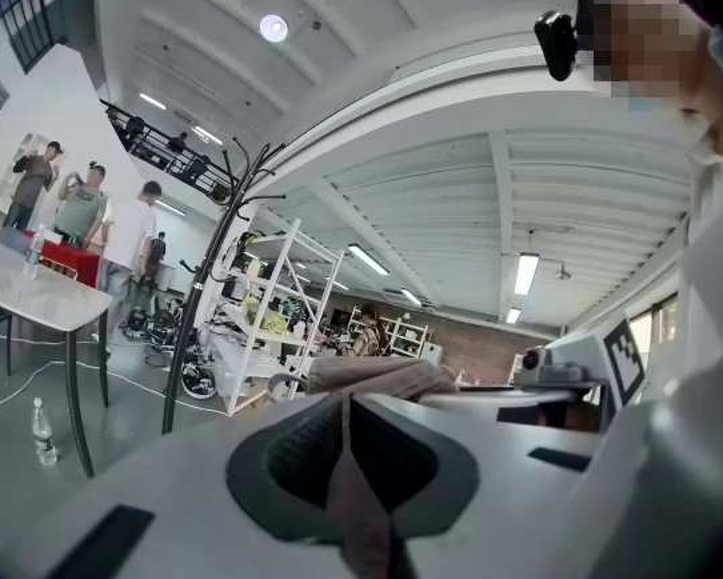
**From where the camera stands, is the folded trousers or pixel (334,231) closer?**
folded trousers

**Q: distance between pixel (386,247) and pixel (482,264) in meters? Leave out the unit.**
1.67

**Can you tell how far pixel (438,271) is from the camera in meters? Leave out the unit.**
4.06

